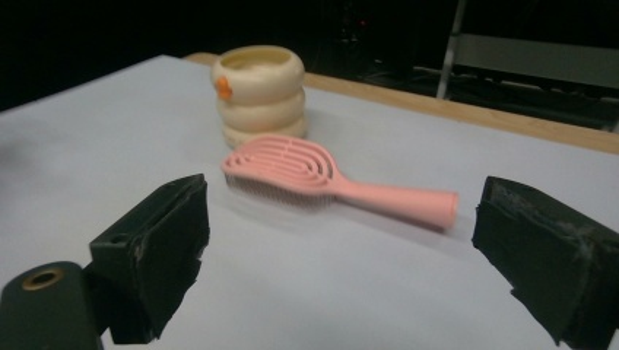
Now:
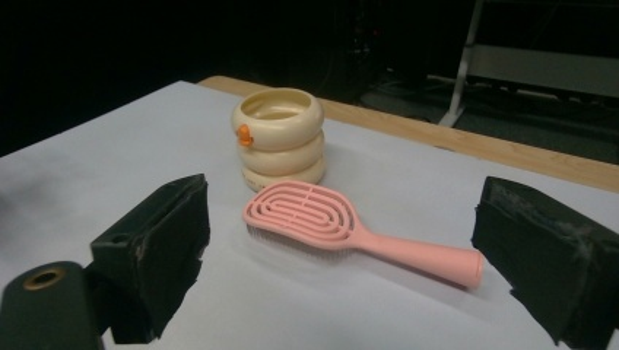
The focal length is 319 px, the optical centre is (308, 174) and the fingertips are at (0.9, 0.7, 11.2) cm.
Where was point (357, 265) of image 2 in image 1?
[336, 214]
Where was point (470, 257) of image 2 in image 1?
[445, 198]
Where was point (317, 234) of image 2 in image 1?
[296, 180]
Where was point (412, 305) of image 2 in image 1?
[389, 246]
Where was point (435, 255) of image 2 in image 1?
[412, 198]
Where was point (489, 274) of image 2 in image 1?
[465, 219]
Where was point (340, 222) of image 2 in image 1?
[319, 170]
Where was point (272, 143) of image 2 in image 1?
[251, 96]
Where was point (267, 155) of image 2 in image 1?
[247, 109]
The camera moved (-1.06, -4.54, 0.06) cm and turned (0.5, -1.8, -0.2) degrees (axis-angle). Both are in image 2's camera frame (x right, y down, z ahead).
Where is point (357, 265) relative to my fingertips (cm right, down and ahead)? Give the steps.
Same point in image 1: (336, 214)
Lens distortion: small
Without the rotation = (336, 214) rotated by (-0.5, 1.8, 0.2) degrees = (346, 217)
Disparity in y = 217 - 265 = -48 px
Pixels from centre = 217 - 174 = 43 px
Depth = (focal length · move down - pixels from centre · move ahead) / disparity = (319 · (-4.54) - 43 · 0.06) / (-48) = (-1448.26 - 2.58) / (-48) = -1450.84 / (-48) = 30.2 cm
Right of the camera = (x - centre x) · depth / focal length = (357 - 308) · 30.2 / 319 = 4.6 cm
Down from the camera = (y - centre y) · depth / focal length = (265 - 174) · 30.2 / 319 = 8.6 cm
From the fingertips = (right, down, depth) - fingertips = (4.6, 8.6, 30.2) - (0.9, 0.7, 11.2) = (3.7, 7.9, 19.0) cm
Between the fingers? no
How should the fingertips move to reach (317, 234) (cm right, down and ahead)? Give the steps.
Same point in image 1: (296, 180)
Lens distortion: small
Without the rotation = (296, 180) rotated by (-0.5, 1.8, 0.2) degrees = (306, 183)
Disparity in y = 183 - 234 = -51 px
Pixels from centre = 183 - 174 = 9 px
Depth = (focal length · move down - pixels from centre · move ahead) / disparity = (319 · (-4.54) - 9 · 0.06) / (-51) = (-1448.26 - 0.54) / (-51) = -1448.8 / (-51) = 28.4 cm
Right of the camera = (x - centre x) · depth / focal length = (317 - 308) · 28.4 / 319 = 0.8 cm
Down from the camera = (y - centre y) · depth / focal length = (234 - 174) · 28.4 / 319 = 5.3 cm
From the fingertips = (right, down, depth) - fingertips = (0.8, 5.3, 28.4) - (0.9, 0.7, 11.2) = (-0.1, 4.6, 17.2) cm
Between the fingers? no
